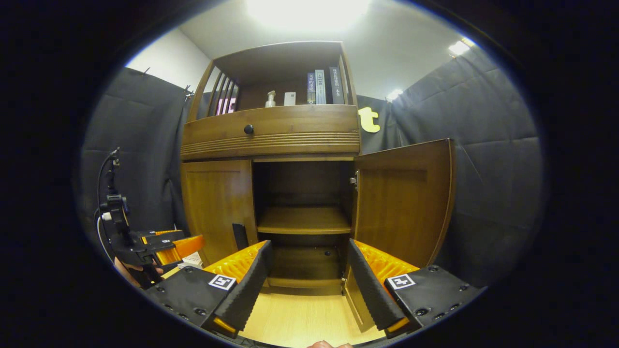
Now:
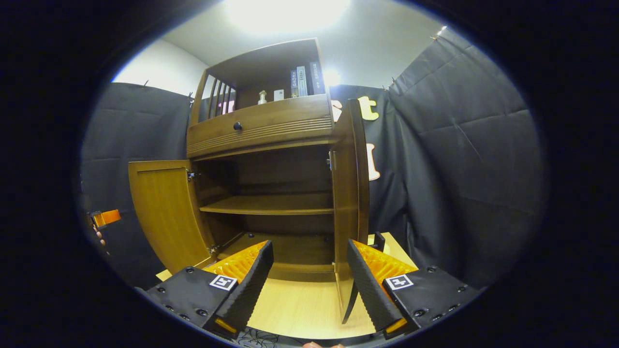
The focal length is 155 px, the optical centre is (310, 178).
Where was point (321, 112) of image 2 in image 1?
[349, 125]
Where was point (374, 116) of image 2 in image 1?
[375, 129]
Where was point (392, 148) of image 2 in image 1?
hidden
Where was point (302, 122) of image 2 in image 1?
[326, 134]
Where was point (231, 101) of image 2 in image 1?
[232, 99]
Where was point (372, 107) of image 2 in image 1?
[374, 119]
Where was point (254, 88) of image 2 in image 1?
[262, 87]
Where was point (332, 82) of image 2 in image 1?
hidden
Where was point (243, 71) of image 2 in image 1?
[252, 66]
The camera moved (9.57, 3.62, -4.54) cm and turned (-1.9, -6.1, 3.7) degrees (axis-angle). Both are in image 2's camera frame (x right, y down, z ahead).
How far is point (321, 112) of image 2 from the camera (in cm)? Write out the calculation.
In image 1: (349, 125)
Lens distortion: too large to triangulate
Estimated depth ≈ 39.9 cm
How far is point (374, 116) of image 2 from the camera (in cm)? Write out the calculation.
In image 1: (375, 129)
Lens distortion: too large to triangulate
Estimated depth ≈ 109.8 cm
